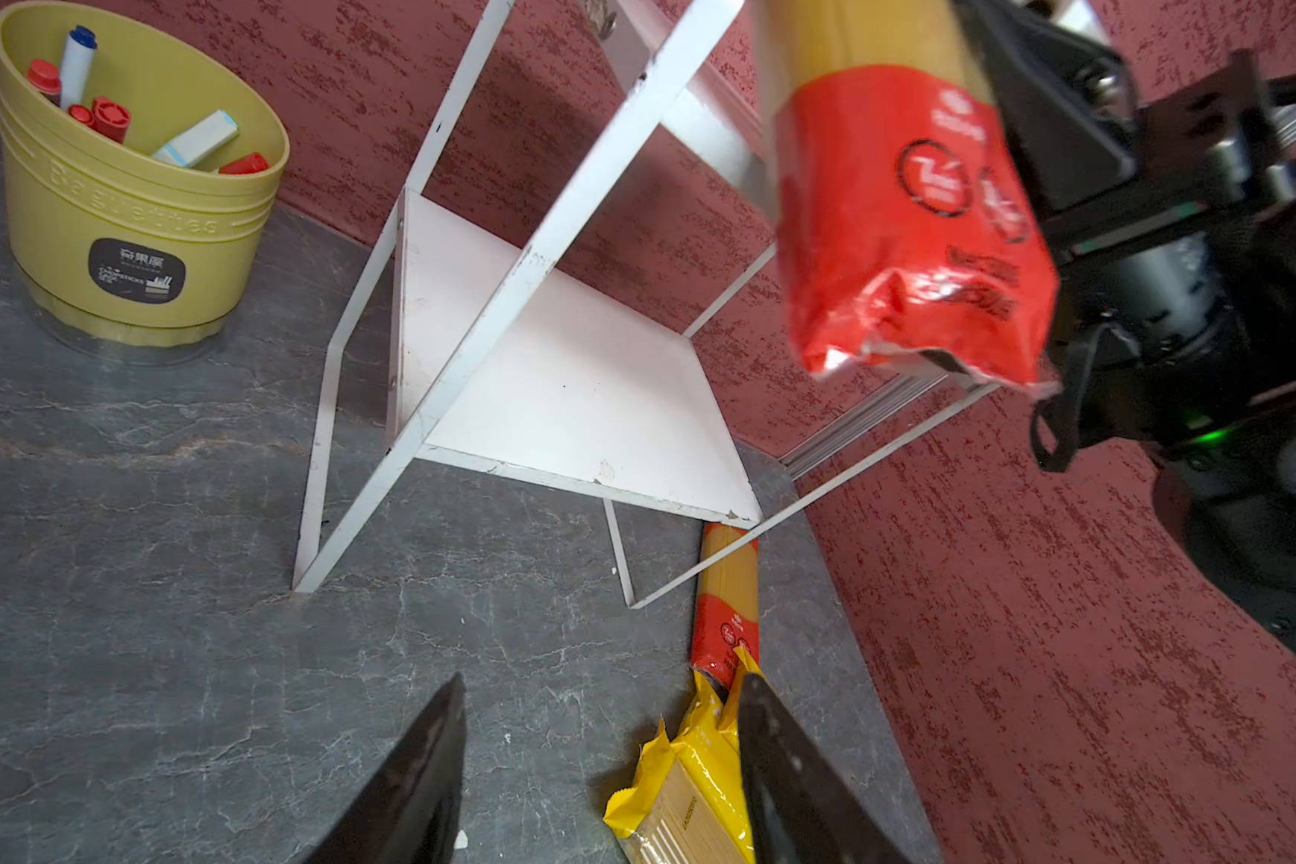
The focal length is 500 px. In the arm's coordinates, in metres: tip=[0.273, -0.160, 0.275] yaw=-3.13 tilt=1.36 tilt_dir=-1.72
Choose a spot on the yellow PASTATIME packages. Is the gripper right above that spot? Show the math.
Yellow PASTATIME packages: pixel (684, 795)
Where the gripper would land: below the picture
Offset right in the picture ≈ 0.263 m
Offset up in the picture ≈ 0.065 m
Picture right, in the arm's axes = (cos(yaw), sin(yaw)) = (cos(-3.13), sin(-3.13)) = (-1.000, -0.012)
Picture up, in the arm's axes = (-sin(yaw), cos(yaw)) = (0.012, -1.000)
Move = offset right × picture right + offset up × picture up = 0.263 × (-1.000, -0.012) + 0.065 × (0.012, -1.000) = (-0.262, -0.068) m
Goal = tip + move = (0.273, -0.160) + (-0.262, -0.068) = (0.011, -0.228) m
Distance to move = √((-0.262)² + (-0.068)²) = 0.271 m
Lined up (within 0.02 m)? 0.271 ≥ 0.02, so no
